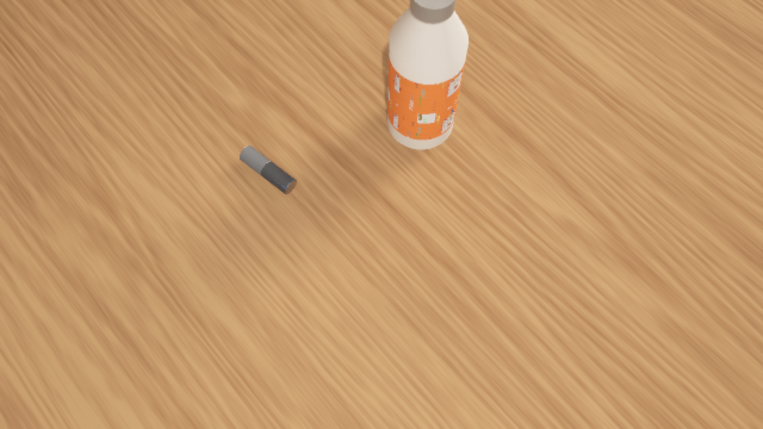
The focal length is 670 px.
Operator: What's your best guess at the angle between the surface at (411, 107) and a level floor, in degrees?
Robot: 90
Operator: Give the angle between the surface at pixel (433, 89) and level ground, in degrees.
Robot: 90
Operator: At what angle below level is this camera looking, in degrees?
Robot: 65
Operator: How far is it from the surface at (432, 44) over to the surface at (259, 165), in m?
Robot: 0.173
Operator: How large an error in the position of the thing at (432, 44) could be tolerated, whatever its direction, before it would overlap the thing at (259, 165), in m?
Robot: 0.090
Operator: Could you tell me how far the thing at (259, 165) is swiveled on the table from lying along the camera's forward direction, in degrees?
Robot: 51
